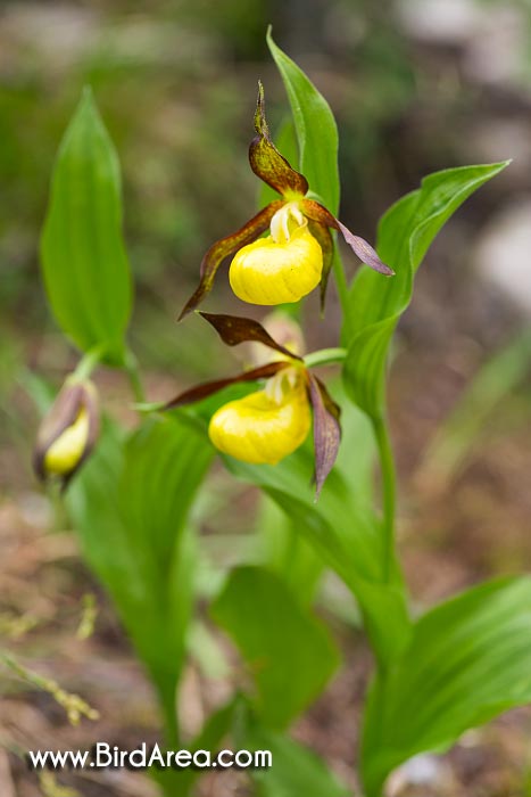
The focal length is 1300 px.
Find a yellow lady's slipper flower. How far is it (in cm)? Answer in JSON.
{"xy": [284, 240], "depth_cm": 36.1}
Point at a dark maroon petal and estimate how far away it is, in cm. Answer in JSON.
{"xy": [223, 384], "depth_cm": 39.7}
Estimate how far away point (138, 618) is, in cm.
46.5
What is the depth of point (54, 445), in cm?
43.0
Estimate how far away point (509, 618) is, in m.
0.43
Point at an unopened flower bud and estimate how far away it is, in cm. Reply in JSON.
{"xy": [67, 432], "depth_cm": 43.4}
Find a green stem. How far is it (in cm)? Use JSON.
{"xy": [387, 493], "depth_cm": 41.2}
